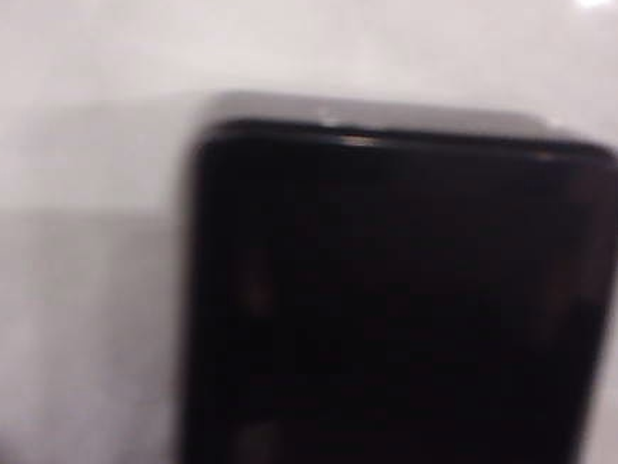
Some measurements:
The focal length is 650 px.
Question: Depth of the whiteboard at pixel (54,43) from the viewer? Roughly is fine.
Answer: 8 cm

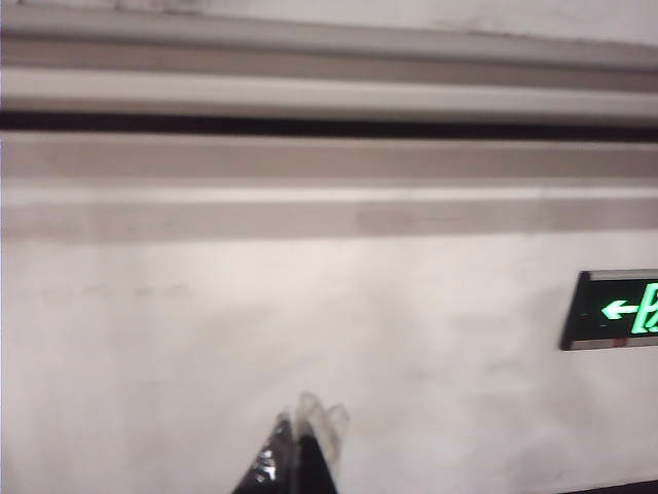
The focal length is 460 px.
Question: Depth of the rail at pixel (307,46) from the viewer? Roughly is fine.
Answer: 30 cm

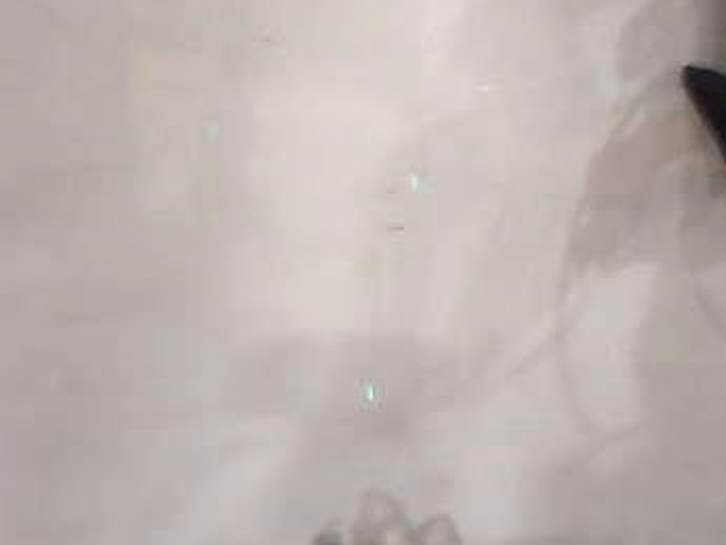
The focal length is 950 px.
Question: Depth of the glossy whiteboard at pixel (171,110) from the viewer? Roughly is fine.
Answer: 30 cm

